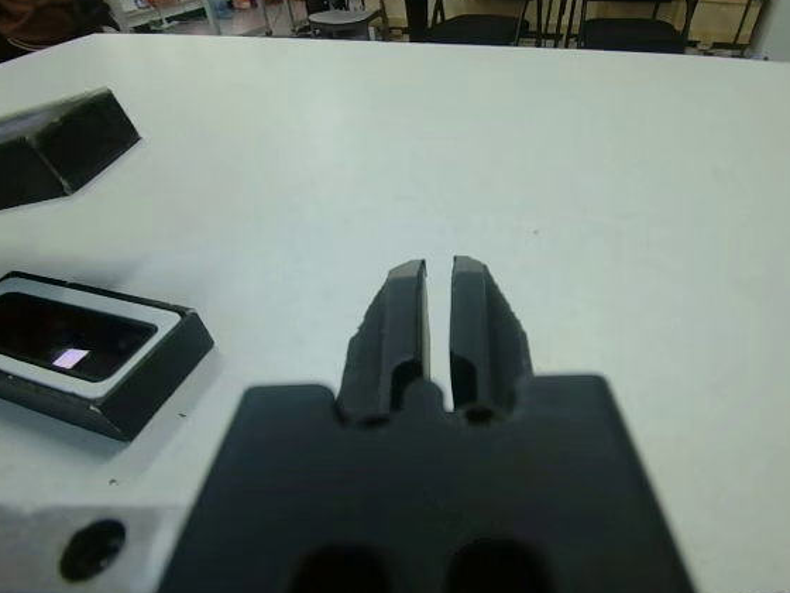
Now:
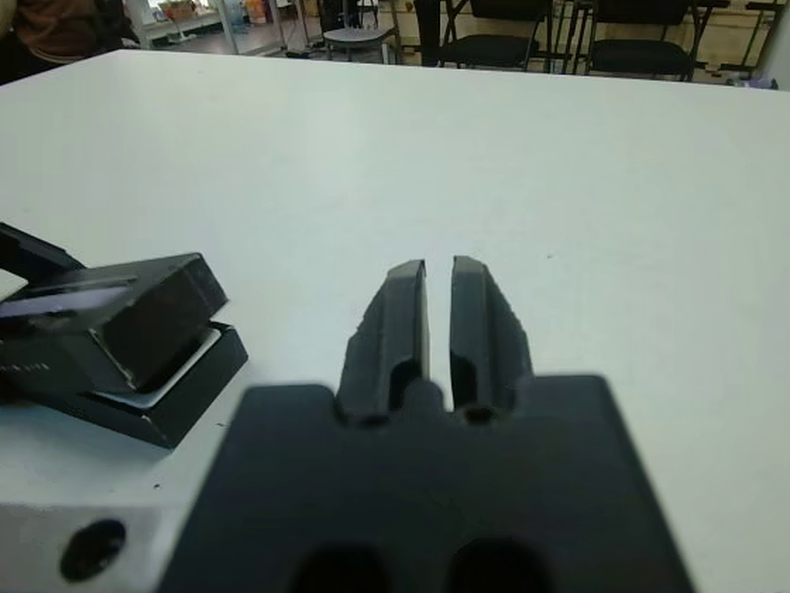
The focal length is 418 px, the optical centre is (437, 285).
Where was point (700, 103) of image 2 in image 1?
[693, 75]
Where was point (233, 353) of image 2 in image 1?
[196, 340]
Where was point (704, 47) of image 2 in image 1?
[696, 25]
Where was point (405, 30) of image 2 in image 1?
[392, 11]
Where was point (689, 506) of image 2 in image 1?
[684, 489]
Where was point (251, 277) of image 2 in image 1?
[221, 259]
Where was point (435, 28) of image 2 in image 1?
[422, 9]
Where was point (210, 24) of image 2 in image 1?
[193, 10]
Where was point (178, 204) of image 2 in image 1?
[146, 186]
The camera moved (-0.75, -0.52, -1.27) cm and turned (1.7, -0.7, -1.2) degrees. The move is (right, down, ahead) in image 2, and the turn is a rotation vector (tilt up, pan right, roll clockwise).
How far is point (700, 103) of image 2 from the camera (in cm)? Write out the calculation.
In image 1: (693, 75)
Lens distortion: small
With the camera's turn undone = (693, 75) rotated by (-1.7, 0.7, 1.2) degrees = (701, 94)
Parallax in y = 94 - 103 = -9 px, too small to triangulate
Depth ≈ 47.5 cm
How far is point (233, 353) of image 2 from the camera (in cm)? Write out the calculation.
In image 1: (196, 340)
Lens distortion: small
With the camera's turn undone = (196, 340) rotated by (-1.7, 0.7, 1.2) degrees = (201, 347)
Parallax in x = 201 - 233 = -32 px
Pixels from centre = 201 - 437 = -236 px
Depth = (focal length × move right - pixels from centre × move ahead) / parallax = (418 × (-0.75) - (-236) × (-1.27)) / (-32) = (-313.5 - 299.72) / (-32) = -613.22 / (-32) = 19.2 cm
